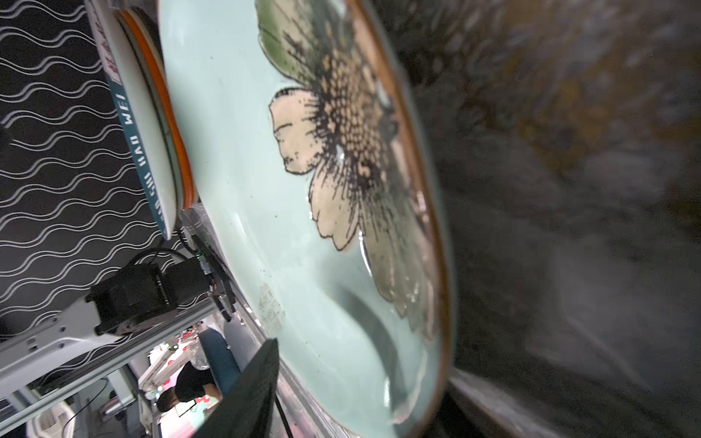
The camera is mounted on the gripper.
Tell me if the surface at (582,321) is beyond 2 cm from the camera.
Answer:
Yes.
I need to know: is the surface at (272,281) over 10 cm from the camera?
Answer:
Yes.
Which is closer: the surface at (176,322), the surface at (411,353)?
Answer:
The surface at (411,353).
